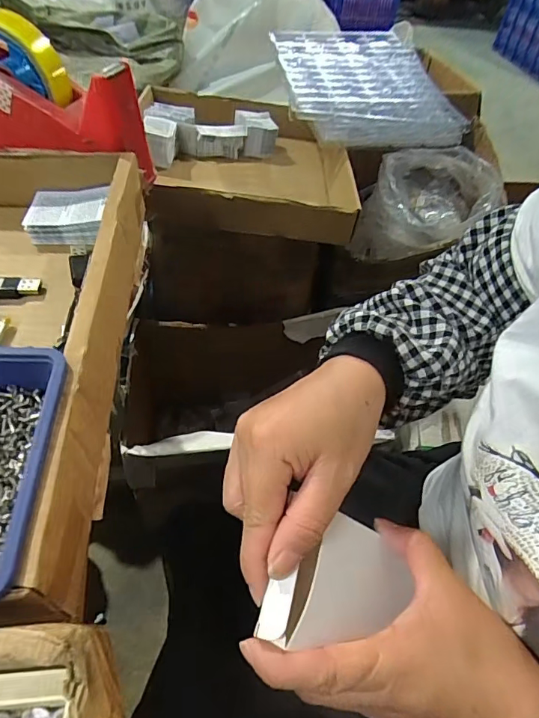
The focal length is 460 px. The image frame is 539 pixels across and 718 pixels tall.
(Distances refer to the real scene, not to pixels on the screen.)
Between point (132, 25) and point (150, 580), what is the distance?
1.394m

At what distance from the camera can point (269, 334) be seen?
913 mm

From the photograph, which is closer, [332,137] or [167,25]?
[332,137]

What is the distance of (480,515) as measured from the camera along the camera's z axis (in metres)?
0.245

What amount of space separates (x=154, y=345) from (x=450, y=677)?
0.767 m

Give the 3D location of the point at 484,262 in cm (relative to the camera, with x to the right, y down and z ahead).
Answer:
(15.0, -6.7, 32.1)

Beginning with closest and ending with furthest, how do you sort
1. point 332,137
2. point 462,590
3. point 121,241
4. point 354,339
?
point 462,590, point 354,339, point 121,241, point 332,137

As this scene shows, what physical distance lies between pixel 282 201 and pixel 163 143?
0.830ft

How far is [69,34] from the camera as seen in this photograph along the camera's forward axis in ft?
3.940

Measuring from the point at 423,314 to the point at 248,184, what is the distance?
1.951 ft

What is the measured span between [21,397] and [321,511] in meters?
0.164

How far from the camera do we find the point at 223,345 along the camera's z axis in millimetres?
913

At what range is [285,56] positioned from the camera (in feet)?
2.703

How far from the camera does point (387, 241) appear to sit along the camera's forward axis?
0.849 metres

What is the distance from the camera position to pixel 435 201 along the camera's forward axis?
81.2 centimetres

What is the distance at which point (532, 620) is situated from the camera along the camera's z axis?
0.701ft

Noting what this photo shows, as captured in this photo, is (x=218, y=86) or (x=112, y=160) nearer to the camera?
(x=112, y=160)

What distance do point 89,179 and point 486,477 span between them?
0.384 metres

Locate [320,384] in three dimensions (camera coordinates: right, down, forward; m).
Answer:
(0.028, 0.014, 0.254)

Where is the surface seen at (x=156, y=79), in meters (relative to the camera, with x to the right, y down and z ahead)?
(-0.301, -0.747, 1.228)

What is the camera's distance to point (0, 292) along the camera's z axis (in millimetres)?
338

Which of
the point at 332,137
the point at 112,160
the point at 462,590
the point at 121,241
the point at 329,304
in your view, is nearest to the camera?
the point at 462,590

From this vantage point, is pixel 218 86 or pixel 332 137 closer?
pixel 332 137
